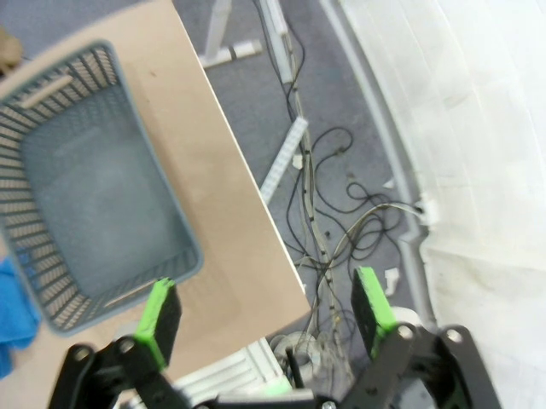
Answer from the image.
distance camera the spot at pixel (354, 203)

Around 152.0cm.

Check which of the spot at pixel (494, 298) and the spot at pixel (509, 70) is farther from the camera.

The spot at pixel (494, 298).

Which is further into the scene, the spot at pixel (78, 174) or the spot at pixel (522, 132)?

The spot at pixel (522, 132).

